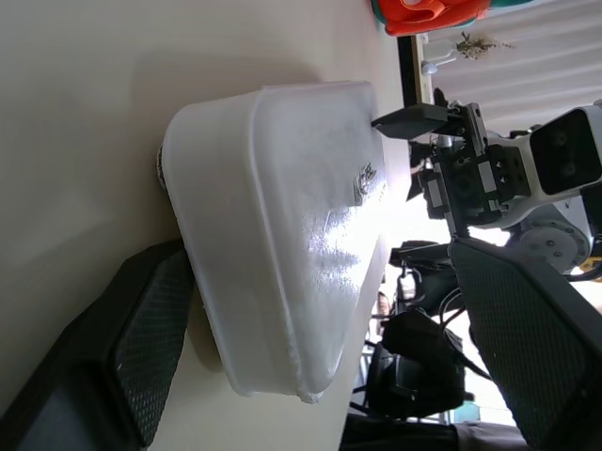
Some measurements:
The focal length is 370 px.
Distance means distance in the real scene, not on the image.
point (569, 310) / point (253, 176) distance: 0.06 m
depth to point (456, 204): 0.24 m
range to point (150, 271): 0.07 m
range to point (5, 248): 0.06 m
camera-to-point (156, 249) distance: 0.08 m
